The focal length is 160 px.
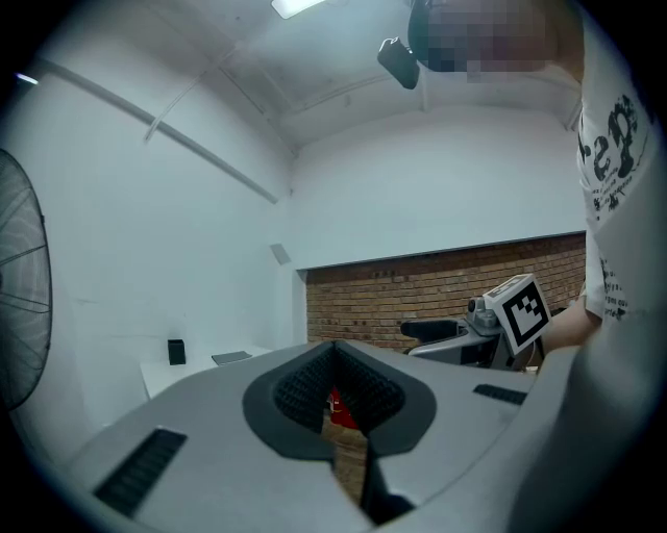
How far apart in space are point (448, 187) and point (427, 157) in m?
0.410

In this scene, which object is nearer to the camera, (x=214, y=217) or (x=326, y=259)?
(x=214, y=217)

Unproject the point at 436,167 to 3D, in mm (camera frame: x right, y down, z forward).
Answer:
(984, -964, 1219)

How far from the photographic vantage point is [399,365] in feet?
0.217

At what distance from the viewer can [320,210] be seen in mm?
1609

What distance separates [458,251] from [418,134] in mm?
1360

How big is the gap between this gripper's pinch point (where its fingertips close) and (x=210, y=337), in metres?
1.241

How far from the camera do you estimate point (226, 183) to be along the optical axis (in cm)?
110.6

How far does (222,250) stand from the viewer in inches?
41.97

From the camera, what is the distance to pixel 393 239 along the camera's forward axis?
4.229 feet

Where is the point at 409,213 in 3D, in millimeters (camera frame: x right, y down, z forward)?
(653, -461, 1267)

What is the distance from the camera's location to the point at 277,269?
1.615m

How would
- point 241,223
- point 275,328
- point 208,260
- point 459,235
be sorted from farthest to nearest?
point 275,328 → point 241,223 → point 459,235 → point 208,260

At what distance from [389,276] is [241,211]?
1471 millimetres

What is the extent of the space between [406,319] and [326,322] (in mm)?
787

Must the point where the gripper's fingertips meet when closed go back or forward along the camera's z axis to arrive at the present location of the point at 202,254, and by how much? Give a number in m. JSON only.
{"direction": "forward", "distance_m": 0.806}

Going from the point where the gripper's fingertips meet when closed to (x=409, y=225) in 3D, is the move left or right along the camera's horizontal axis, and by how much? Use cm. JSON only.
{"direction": "right", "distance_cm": 63.3}

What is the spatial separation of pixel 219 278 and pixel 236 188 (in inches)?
31.78

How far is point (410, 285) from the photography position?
1.322m

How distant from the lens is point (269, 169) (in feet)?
4.931

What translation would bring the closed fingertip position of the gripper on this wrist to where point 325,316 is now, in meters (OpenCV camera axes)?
(-0.099, 0.476, 1.483)

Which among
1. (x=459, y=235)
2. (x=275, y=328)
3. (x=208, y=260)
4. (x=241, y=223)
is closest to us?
(x=208, y=260)

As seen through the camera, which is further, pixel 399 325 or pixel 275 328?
pixel 275 328

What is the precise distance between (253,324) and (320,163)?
1.930m

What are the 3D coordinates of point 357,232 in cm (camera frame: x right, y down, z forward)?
(21.6, -31.0, 141.7)

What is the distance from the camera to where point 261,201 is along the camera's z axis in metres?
1.474

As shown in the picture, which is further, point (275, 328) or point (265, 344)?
point (275, 328)
